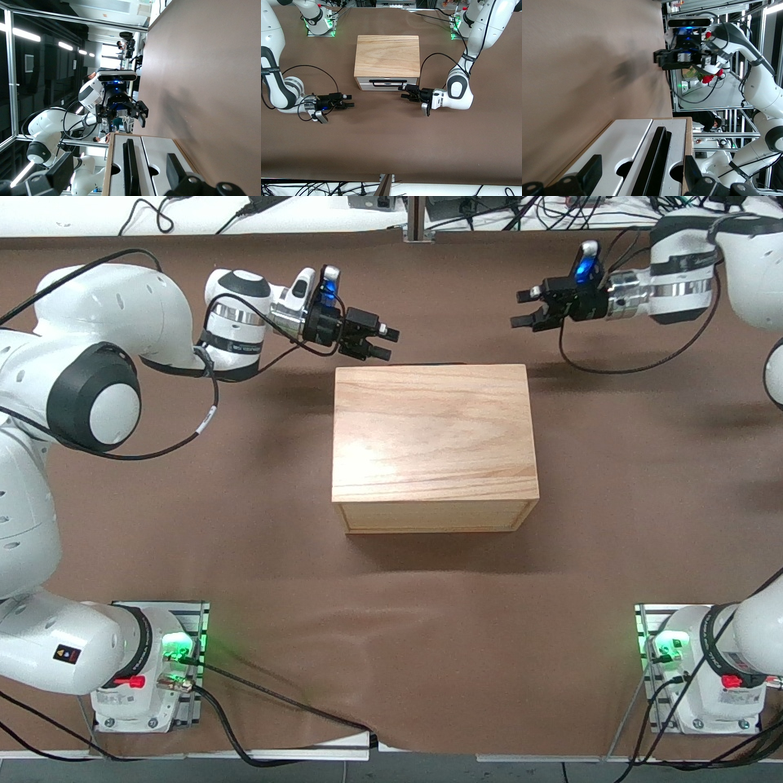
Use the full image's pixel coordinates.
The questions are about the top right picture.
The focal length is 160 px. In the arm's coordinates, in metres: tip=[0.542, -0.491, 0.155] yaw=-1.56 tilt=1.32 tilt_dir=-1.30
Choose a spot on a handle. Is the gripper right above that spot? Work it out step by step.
Handle: at (652, 163)
Going straight down, the gripper lands at: (524, 154)
Error right in the image ≈ 0.042 m
Error up in the image ≈ -0.013 m
Image right, in the arm's axes = (cos(yaw), sin(yaw)) = (cos(-1.56), sin(-1.56)) = (0.011, -1.000)
Image up, in the arm's axes = (-sin(yaw), cos(yaw)) = (1.000, 0.011)
Move = error right × image right + error up × image up = 0.042 × (0.011, -1.000) + (-0.013) × (1.000, 0.011) = (-0.013, -0.042) m
Target = tip + move = (0.542, -0.491) + (-0.013, -0.042) = (0.529, -0.533) m
Length of the move = √((-0.013)² + (-0.042)²) = 0.044 m
Lined up (within 0.02 m)? 0.044 ≥ 0.02, so no
